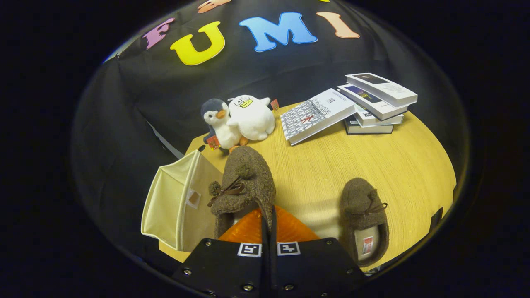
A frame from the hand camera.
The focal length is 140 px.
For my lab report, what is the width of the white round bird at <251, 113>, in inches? Close to 6.1in.
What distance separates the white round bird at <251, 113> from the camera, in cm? Approximately 43.5cm.
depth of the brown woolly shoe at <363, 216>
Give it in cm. 16.4cm or so.
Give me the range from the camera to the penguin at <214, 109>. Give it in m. 0.401m or so.
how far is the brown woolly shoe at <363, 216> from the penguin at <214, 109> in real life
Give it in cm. I get 50.6cm.
